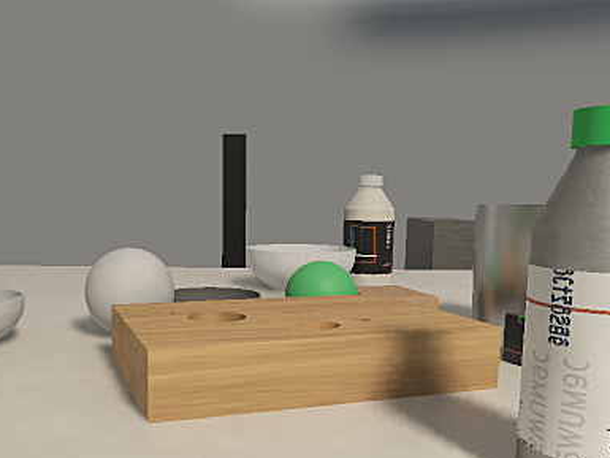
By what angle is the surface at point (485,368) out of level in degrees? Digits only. 90
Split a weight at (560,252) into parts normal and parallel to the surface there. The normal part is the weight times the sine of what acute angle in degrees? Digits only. 0
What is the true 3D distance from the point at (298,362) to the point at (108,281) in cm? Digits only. 19.1
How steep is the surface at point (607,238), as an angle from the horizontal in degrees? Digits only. 88
